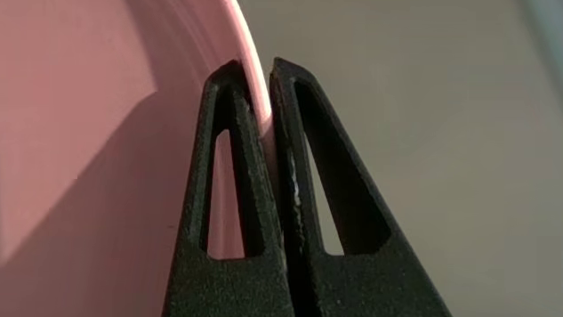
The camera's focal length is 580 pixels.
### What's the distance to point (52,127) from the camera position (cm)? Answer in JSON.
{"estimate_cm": 16.5}

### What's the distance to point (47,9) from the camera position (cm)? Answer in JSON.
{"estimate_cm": 16.2}

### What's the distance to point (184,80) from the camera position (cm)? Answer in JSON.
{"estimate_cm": 15.1}

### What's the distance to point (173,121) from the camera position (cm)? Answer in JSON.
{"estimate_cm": 15.2}

